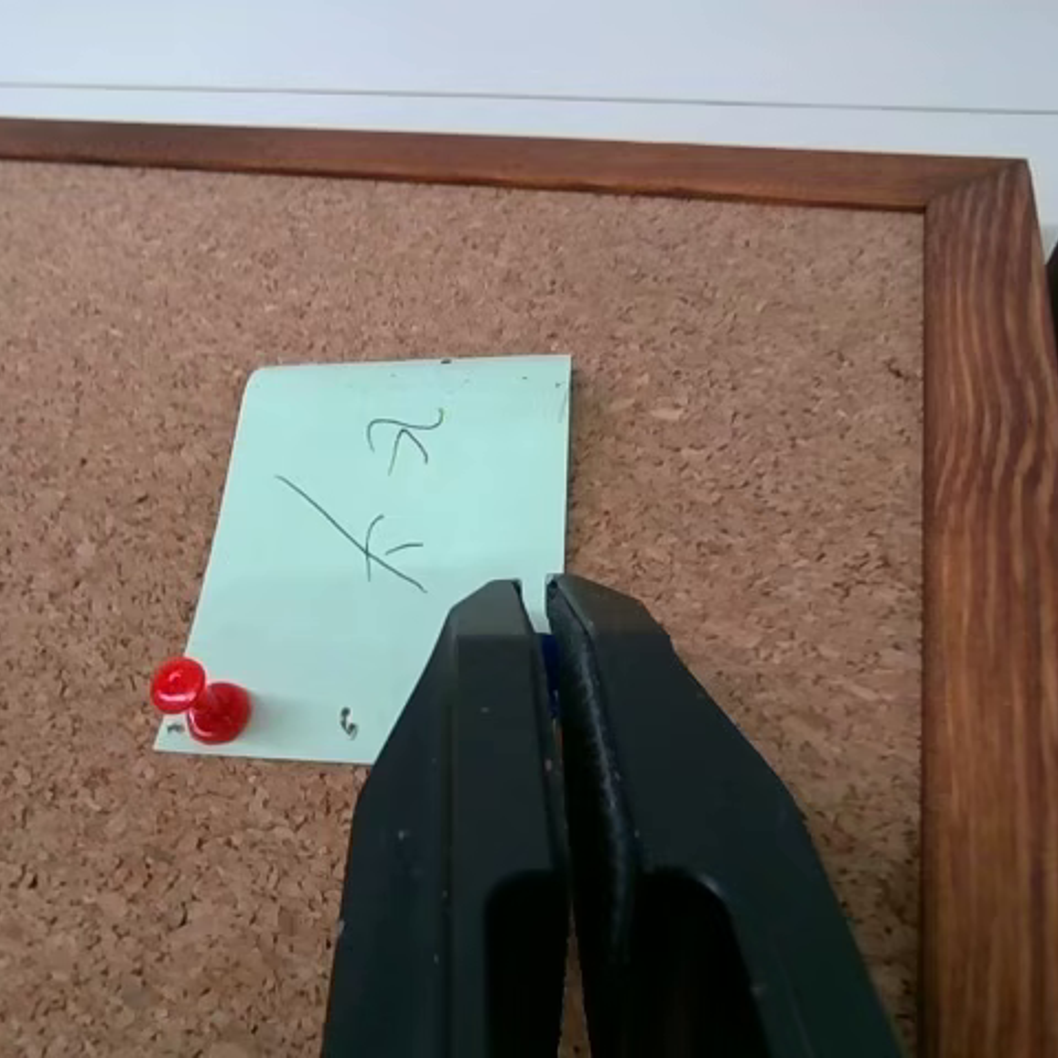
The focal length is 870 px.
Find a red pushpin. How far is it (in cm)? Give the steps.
Position in the image: (217, 710)
Edges: (155, 677), (243, 727)
Apparent size = √((243 - 155)² + (727 - 677)²) = 101 px
Actual size ≈ 1.3 cm
Depth = focal length × actual size / apparent size = 870 × 1.3 / 101 = 11.2 cm
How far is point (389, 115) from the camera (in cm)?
23.2
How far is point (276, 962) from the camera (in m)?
0.090
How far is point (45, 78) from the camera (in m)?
0.277
